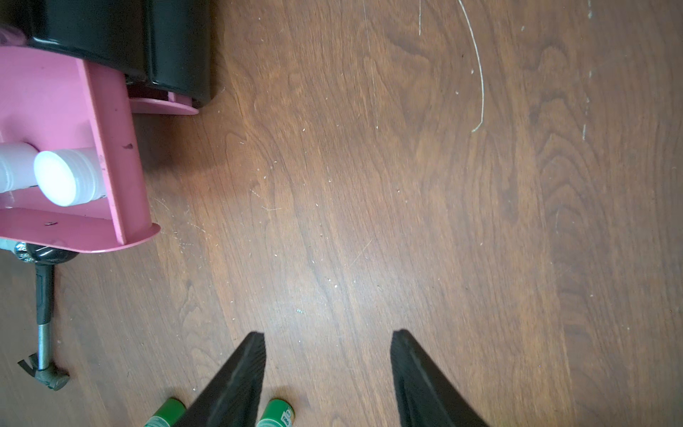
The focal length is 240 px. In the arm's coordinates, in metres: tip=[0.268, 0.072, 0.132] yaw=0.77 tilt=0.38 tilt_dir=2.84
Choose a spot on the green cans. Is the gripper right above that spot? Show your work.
Green cans: pixel (276, 412)
Where the gripper would land: (359, 252)
Gap right in the image ≈ -0.078 m
Gap up in the image ≈ -0.161 m
Image right, in the arm's axes = (cos(yaw), sin(yaw)) = (cos(0.77), sin(0.77)) = (0.718, 0.696)
Image up, in the arm's axes = (-sin(yaw), cos(yaw)) = (-0.696, 0.718)
Move = gap right * image right + gap up * image up = -0.078 * (0.718, 0.696) + (-0.161) * (-0.696, 0.718) = (0.056, -0.170) m
Goal = tip + move = (0.268, 0.072) + (0.056, -0.170) = (0.324, -0.098) m
Length of the move = sqrt(0.056^2 + (-0.170)^2) = 0.179 m
Lined up (within 0.02 m)? 0.179 >= 0.02, so no
